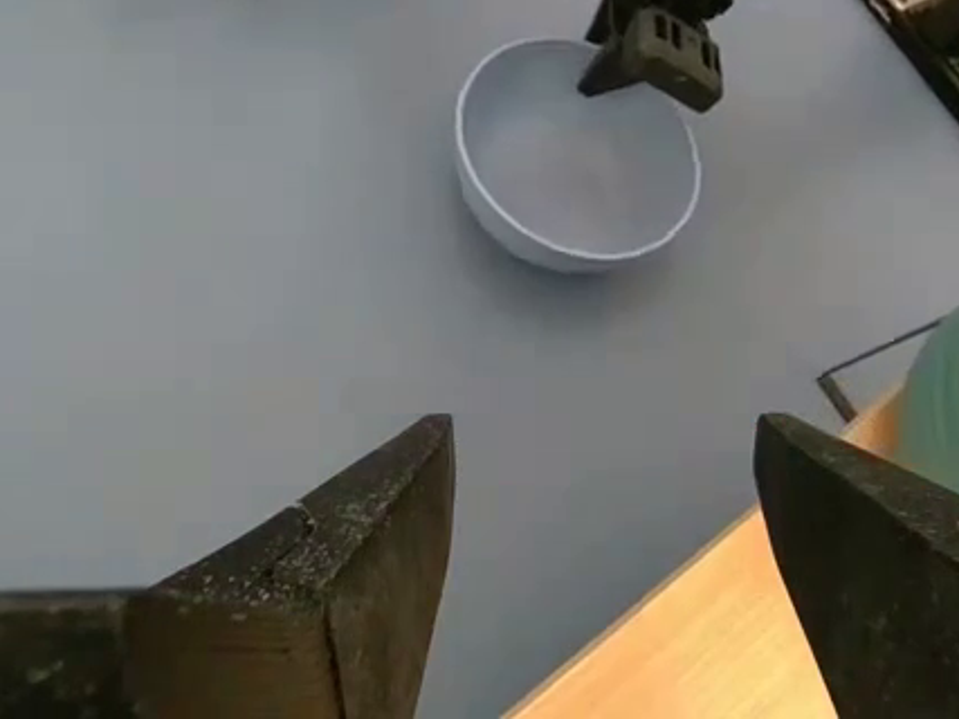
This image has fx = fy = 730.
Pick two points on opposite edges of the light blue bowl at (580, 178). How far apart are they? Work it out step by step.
True size ≈ 16.2 cm
Opposite edges: (460, 87), (678, 235)
Size in the image = √((678 − 460)² + (235 − 87)²) = 263 px
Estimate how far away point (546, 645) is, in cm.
39.2
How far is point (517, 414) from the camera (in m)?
0.430
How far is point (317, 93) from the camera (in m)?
0.460
